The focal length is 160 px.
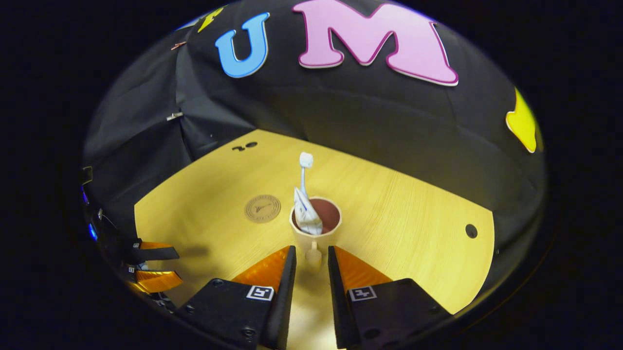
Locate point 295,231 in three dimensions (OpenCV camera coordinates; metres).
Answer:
(-0.021, 0.076, 0.188)

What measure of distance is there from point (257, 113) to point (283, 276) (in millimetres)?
674

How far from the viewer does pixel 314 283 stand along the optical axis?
197 millimetres

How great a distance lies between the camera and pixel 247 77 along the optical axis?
0.41 metres

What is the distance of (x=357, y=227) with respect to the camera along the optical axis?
28.0 cm

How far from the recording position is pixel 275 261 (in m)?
0.11

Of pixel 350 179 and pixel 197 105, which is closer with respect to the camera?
pixel 350 179

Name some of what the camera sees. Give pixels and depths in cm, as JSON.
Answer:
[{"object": "cup handle", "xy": [314, 255], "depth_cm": 16.8}]

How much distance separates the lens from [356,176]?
0.40 metres

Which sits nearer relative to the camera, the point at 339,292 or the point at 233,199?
the point at 339,292

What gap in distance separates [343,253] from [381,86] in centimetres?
34.9

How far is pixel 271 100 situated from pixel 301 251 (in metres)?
0.53

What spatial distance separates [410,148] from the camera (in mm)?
325

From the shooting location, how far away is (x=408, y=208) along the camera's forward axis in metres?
0.30

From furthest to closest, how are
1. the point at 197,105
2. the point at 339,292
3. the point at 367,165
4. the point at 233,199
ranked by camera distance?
the point at 197,105 → the point at 367,165 → the point at 233,199 → the point at 339,292

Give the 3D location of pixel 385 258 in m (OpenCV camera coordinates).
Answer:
(0.128, 0.158, 0.217)

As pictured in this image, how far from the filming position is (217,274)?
0.663 feet

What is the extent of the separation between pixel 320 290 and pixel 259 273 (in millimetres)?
164
